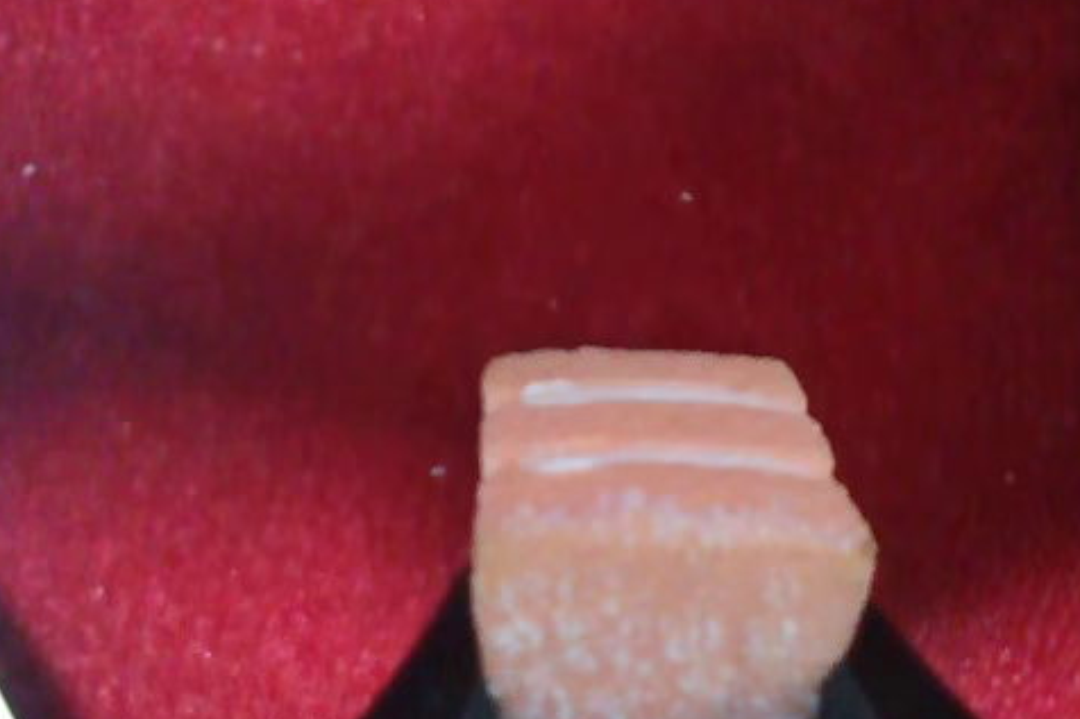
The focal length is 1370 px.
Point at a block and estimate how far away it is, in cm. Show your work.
Location: (659, 538)
Endpoints: (473, 602), (865, 602)
Size in the image = 865 - 473 = 392 px
True size ≈ 2.7 cm
Distance from the camera = focal length × true size / size in the image = 1370 × 2.7 / 392 = 9.4 cm
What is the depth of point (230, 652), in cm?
13.0
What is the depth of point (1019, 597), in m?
0.13
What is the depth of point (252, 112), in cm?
11.4
